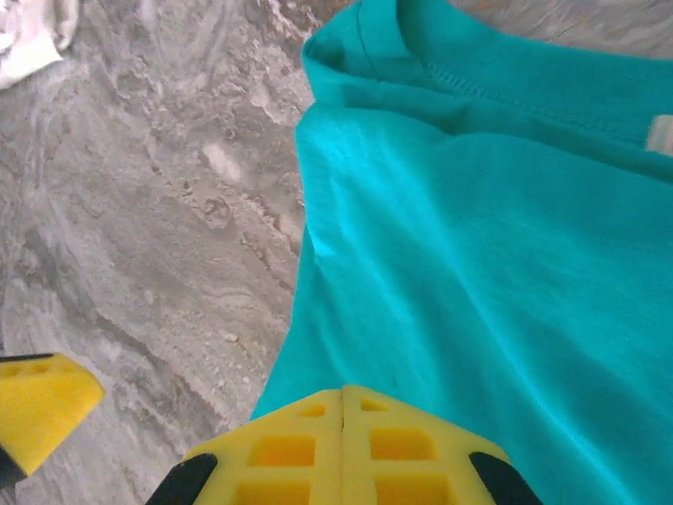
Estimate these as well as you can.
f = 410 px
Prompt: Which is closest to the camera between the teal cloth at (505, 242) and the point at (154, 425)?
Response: The teal cloth at (505, 242).

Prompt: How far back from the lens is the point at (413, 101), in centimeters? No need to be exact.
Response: 13 centimeters.

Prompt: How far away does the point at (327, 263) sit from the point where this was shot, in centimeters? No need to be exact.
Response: 16 centimeters.

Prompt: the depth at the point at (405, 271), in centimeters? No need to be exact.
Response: 14 centimeters.

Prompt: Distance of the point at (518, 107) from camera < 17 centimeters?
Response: Yes.

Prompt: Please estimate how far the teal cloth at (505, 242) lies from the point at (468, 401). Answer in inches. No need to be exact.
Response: 2 inches.

